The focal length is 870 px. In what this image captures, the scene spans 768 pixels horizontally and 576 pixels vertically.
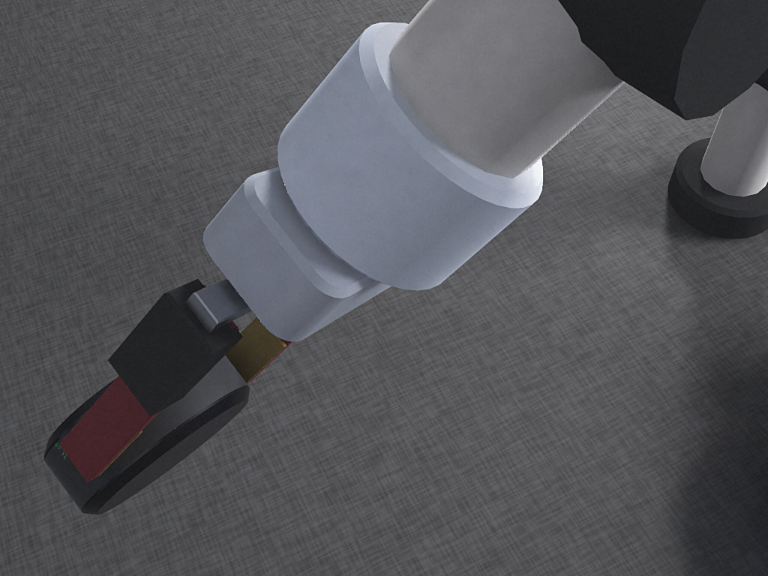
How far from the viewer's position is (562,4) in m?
0.209

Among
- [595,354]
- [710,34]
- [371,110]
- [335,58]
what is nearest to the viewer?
[710,34]

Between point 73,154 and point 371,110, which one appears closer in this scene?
point 371,110

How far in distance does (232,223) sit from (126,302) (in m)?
0.473

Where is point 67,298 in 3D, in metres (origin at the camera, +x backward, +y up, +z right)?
(-0.704, -0.008, -0.256)

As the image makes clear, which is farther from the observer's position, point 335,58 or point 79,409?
point 335,58

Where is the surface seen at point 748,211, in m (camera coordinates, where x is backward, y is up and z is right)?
(-0.706, 0.062, 0.295)

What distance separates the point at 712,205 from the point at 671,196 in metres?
0.045

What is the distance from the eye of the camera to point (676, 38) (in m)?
0.187

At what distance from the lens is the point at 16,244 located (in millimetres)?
738

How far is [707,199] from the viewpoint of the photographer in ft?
2.340

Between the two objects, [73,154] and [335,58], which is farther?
[335,58]

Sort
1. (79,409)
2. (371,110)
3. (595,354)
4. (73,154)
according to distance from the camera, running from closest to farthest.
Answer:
(371,110)
(79,409)
(595,354)
(73,154)

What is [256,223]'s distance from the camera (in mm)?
253

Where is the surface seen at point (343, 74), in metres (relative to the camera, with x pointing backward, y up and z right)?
(-0.246, 0.060, -0.012)

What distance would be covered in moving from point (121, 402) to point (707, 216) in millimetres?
558

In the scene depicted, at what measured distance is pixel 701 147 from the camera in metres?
0.749

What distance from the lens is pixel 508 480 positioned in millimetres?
607

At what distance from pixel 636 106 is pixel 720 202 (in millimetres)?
163

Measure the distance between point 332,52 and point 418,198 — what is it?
68.3cm

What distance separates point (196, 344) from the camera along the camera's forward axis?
25.8 cm

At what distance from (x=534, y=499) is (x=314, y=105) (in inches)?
16.34

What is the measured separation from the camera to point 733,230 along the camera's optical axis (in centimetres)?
72.0
